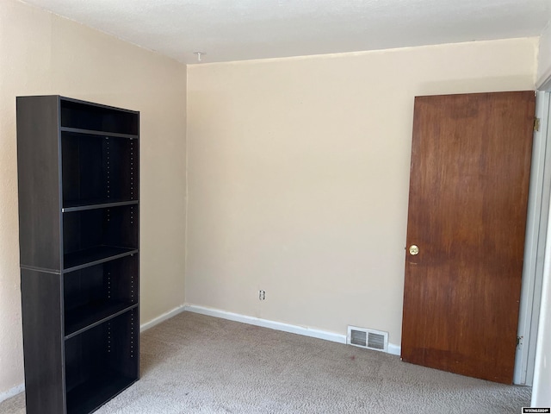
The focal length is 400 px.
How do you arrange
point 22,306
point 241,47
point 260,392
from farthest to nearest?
point 241,47
point 260,392
point 22,306

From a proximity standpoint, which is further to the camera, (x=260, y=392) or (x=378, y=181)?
(x=378, y=181)

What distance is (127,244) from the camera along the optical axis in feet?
8.95

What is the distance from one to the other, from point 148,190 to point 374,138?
197 centimetres

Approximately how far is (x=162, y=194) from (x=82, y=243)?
43.4 inches

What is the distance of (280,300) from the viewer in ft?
12.3

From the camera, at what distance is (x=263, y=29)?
277 centimetres

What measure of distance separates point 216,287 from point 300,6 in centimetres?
267

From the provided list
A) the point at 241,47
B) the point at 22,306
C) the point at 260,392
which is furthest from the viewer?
the point at 241,47

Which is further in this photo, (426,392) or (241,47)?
(241,47)

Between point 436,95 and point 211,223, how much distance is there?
2.29 metres

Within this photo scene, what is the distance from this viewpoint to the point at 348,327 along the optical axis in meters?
3.48

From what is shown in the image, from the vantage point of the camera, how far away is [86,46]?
2.86 meters

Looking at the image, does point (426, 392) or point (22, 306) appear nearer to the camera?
point (22, 306)

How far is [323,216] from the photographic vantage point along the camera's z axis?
3479 mm

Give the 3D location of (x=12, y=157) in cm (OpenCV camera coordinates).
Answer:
(-158, -30, 243)

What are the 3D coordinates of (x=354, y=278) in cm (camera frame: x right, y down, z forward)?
(67, 60, 342)

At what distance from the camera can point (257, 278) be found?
3811mm

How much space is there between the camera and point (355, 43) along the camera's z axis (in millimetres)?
3049

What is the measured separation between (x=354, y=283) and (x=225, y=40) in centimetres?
220

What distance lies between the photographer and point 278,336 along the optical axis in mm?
3605

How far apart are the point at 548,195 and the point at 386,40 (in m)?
1.55

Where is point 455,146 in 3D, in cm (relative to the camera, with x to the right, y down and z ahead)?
(128, -43, 288)
